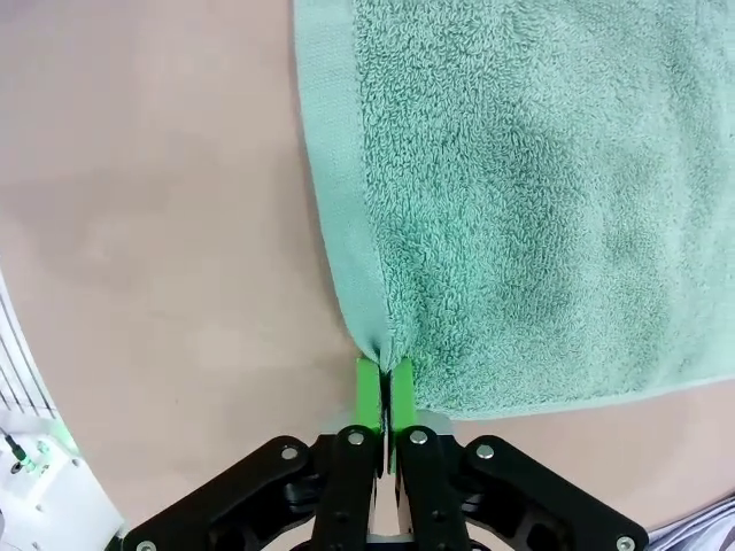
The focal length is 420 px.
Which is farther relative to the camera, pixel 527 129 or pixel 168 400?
pixel 168 400

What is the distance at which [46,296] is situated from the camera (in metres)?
0.14

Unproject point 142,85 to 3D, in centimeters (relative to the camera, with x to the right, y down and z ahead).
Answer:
(-7.5, -6.6, 11.1)

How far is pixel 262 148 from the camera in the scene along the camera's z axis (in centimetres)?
12.3

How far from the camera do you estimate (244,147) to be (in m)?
0.12

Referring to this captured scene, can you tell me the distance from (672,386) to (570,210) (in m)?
0.12

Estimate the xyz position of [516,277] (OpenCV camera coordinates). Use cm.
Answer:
(5.2, -0.3, 14.2)

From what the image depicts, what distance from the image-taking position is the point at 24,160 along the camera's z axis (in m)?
0.12

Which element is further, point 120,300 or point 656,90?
point 120,300

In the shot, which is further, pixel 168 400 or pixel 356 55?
pixel 168 400

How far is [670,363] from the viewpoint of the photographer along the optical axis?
0.533 feet

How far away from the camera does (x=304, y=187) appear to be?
0.13m

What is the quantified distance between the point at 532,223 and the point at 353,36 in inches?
3.31

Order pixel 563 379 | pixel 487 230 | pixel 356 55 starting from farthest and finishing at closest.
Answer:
1. pixel 563 379
2. pixel 487 230
3. pixel 356 55

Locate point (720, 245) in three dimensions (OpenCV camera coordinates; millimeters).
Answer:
(156, -18, 137)

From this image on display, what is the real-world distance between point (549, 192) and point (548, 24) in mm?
57

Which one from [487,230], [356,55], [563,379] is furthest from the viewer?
[563,379]

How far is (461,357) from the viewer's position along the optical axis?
155 millimetres

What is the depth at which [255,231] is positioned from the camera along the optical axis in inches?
5.27

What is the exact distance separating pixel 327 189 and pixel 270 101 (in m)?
0.03

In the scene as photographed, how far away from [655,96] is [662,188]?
35 mm

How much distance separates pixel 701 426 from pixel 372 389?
0.22 m

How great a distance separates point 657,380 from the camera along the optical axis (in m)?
0.17
